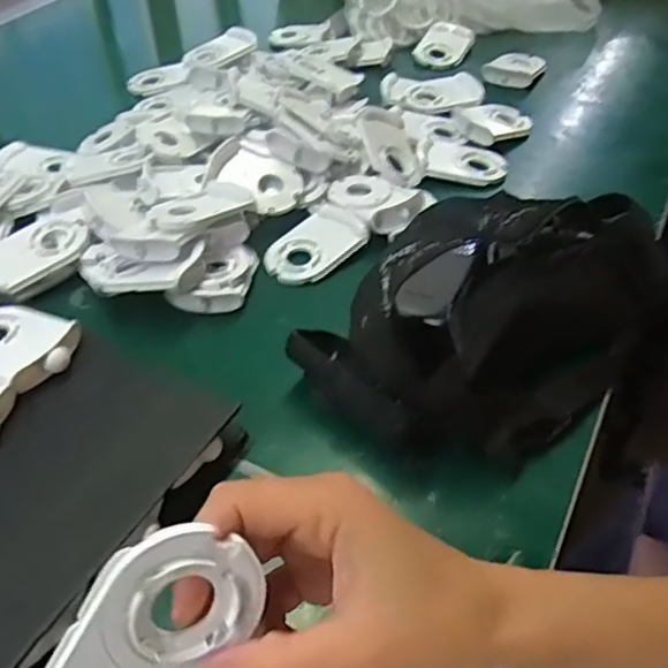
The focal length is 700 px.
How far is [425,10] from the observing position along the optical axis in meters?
0.911

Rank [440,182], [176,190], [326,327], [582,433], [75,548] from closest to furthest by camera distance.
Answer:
[75,548] → [582,433] → [326,327] → [176,190] → [440,182]

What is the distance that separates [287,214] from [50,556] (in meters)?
0.349

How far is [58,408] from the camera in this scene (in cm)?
41.7

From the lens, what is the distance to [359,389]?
43.3 cm

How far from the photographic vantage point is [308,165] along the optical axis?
0.609 meters

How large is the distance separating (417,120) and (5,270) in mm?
430

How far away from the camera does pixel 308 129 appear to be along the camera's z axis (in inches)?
24.79

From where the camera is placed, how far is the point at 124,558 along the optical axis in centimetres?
21.4

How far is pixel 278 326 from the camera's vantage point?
0.503 meters

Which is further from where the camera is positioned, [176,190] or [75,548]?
[176,190]

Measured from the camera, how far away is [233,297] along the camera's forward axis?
0.518 meters

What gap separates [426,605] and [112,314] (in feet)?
1.235

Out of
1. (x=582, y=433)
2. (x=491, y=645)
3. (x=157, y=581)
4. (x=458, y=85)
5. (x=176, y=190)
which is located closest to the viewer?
(x=157, y=581)

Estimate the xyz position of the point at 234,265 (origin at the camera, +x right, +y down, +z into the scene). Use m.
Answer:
(-0.076, -0.052, 0.532)

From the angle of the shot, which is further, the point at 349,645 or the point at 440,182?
the point at 440,182

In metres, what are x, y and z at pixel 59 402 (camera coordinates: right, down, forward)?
(-0.166, 0.041, 0.420)

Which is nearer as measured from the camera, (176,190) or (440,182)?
(176,190)

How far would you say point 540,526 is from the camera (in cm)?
39.9

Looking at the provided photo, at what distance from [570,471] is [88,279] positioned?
376 millimetres

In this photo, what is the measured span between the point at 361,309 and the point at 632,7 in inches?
38.48

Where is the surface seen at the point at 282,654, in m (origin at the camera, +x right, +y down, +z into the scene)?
(-0.016, 0.102, 0.221)

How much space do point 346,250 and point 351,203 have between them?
0.054 meters
